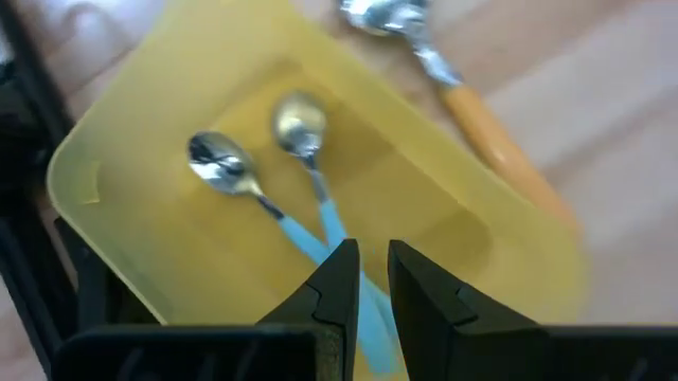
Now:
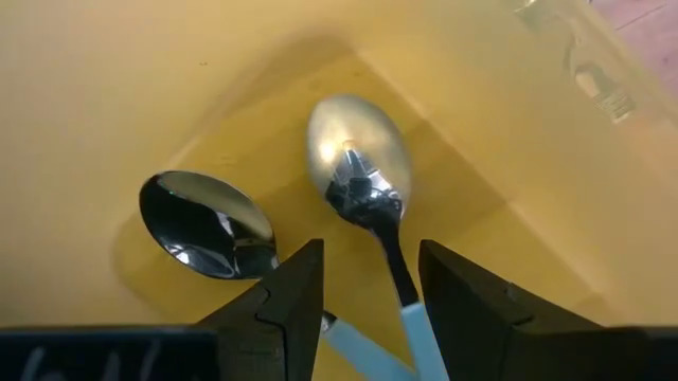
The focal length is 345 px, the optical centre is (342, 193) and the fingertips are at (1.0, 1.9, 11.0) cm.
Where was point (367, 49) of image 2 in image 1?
[307, 63]
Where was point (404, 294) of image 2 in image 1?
[319, 197]
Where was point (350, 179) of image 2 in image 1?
[296, 137]
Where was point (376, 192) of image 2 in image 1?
[309, 143]
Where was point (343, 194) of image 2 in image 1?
[292, 145]
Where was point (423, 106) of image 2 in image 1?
[340, 93]
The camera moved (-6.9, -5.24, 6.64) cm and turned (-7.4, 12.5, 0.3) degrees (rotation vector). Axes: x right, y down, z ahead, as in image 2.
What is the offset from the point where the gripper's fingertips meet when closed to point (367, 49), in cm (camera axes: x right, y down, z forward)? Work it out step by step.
Match in image 1: (307, 63)
Lens distortion: small
With the camera's turn undone = (307, 63) rotated by (7.4, -12.5, -0.3) degrees = (222, 1)
Shift in x = 222 - 367 = -145 px
Pixels from centre = 222 - 342 = -120 px
Depth = (focal length · move right - pixels from centre · move ahead) / shift = (345 · (-6.9) - (-120) · 6.64) / (-145) = (-2380.5 - (-796.8)) / (-145) = -1583.7 / (-145) = 10.9 cm
Right of the camera = (x - centre x) · depth / focal length = (367 - 342) · 10.9 / 345 = 0.8 cm
Down from the camera = (y - centre y) · depth / focal length = (49 - 193) · 10.9 / 345 = -4.5 cm
From the fingertips = (right, down, depth) - fingertips = (0.8, -4.5, 10.9) - (1.0, 1.9, 11.0) = (-0.2, -6.4, -0.1) cm
Between the fingers? no
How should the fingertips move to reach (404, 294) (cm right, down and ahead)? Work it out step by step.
Match in image 1: (319, 197)
Lens distortion: small
With the camera's turn undone = (319, 197) rotated by (7.4, -12.5, -0.3) degrees = (240, 152)
Shift in x = 240 - 404 = -164 px
Pixels from centre = 240 - 342 = -102 px
Depth = (focal length · move right - pixels from centre · move ahead) / shift = (345 · (-6.9) - (-102) · 6.64) / (-164) = (-2380.5 - (-677.28)) / (-164) = -1703.22 / (-164) = 10.4 cm
Right of the camera = (x - centre x) · depth / focal length = (404 - 342) · 10.4 / 345 = 1.9 cm
Down from the camera = (y - centre y) · depth / focal length = (294 - 193) · 10.4 / 345 = 3.0 cm
From the fingertips = (right, down, depth) - fingertips = (1.9, 3.0, 10.4) - (1.0, 1.9, 11.0) = (0.9, 1.1, -0.6) cm
Between the fingers? yes
